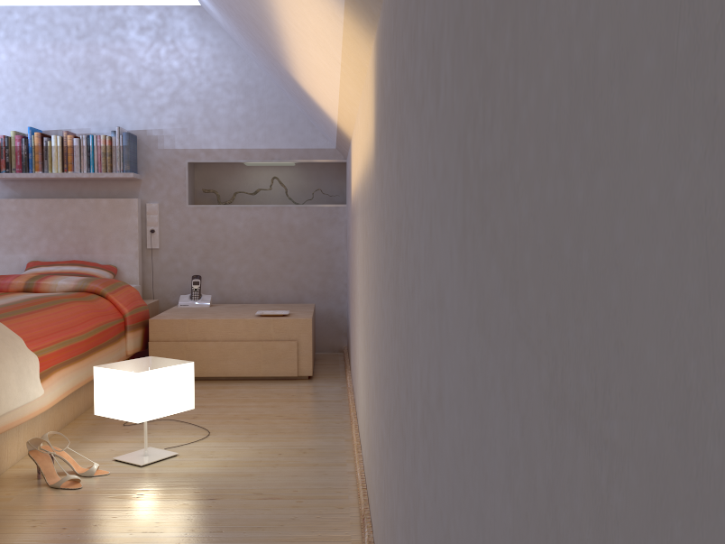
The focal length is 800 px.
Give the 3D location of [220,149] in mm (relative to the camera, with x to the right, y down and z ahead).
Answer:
(-904, -780, 5064)

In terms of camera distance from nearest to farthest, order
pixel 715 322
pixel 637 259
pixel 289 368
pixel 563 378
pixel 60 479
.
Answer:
1. pixel 715 322
2. pixel 637 259
3. pixel 563 378
4. pixel 60 479
5. pixel 289 368

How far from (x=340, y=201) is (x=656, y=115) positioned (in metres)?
5.18

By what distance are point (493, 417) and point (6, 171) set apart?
4921 mm

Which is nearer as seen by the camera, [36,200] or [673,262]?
[673,262]

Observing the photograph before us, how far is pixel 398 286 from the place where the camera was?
1.22 meters

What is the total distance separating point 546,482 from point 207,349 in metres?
3.92

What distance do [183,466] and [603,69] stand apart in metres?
2.59

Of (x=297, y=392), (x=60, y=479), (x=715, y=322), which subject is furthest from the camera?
(x=297, y=392)

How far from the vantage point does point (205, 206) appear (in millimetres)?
5079

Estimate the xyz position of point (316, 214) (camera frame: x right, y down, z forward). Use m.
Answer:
(-0.29, -0.37, 5.11)

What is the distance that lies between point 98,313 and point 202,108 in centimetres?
184

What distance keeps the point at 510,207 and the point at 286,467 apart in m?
2.35

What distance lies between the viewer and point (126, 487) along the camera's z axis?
2.46 metres

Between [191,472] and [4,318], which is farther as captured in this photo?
[4,318]

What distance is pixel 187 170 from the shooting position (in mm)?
5061

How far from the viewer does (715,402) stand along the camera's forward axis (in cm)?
21

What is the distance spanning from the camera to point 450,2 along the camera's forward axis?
68 cm

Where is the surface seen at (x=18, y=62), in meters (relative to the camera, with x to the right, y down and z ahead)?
(-2.17, -1.32, 4.98)

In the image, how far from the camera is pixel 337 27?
2.09 meters

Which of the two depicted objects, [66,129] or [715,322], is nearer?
[715,322]

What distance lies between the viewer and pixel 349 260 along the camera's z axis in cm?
444

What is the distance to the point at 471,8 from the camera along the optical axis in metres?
0.58
